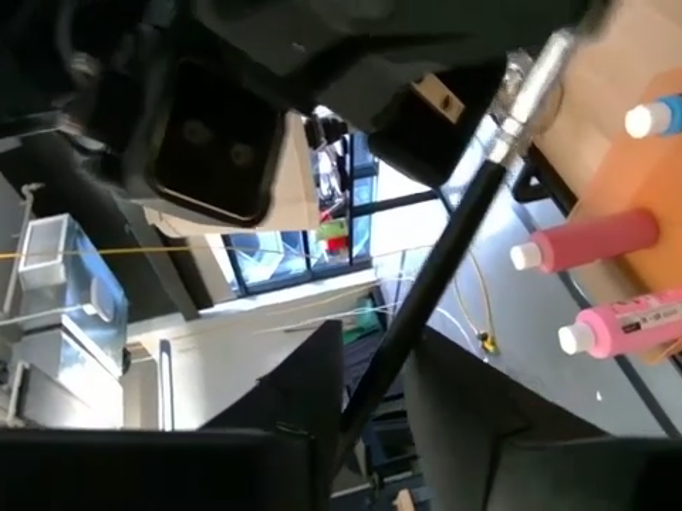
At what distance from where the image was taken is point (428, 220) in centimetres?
357.6

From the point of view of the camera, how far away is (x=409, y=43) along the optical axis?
109 mm

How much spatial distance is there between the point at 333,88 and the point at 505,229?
2620 millimetres

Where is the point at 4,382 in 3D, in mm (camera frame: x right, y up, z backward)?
(-2044, -774, -2703)

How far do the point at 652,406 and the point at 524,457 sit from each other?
2169 mm

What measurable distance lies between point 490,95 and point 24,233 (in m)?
3.919

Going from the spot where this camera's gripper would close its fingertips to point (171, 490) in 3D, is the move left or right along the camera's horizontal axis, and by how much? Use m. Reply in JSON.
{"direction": "left", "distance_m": 0.020}

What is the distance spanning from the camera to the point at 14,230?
3.322 m

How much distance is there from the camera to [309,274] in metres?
5.296

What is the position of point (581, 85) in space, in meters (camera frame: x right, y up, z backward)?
(0.309, 0.218, -0.598)

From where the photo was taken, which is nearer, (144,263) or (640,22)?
(640,22)

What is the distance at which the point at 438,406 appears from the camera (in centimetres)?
7.9

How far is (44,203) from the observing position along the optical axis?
11.752 ft

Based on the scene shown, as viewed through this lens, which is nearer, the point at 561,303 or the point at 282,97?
the point at 282,97

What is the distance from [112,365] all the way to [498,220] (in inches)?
122.31

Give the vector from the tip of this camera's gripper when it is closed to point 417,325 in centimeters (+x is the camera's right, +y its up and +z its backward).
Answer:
(0.9, 0.6, 1.3)

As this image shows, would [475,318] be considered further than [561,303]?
Yes

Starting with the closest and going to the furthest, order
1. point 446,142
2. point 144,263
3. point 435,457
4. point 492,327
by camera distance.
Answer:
1. point 435,457
2. point 446,142
3. point 492,327
4. point 144,263

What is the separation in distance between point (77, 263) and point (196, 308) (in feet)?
5.339

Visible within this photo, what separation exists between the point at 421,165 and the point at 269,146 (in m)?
0.060

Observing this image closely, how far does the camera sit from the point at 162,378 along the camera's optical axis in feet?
14.086

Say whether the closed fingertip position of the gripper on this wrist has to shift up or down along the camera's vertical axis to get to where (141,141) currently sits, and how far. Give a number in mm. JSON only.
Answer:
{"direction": "up", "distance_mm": 53}

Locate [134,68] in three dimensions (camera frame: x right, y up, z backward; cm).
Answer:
(-6.1, 5.5, -13.3)

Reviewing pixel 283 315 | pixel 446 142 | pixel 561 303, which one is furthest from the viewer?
pixel 283 315

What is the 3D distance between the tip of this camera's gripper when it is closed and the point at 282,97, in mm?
81

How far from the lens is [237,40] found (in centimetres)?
11.1

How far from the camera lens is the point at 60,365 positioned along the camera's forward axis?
9.970 feet
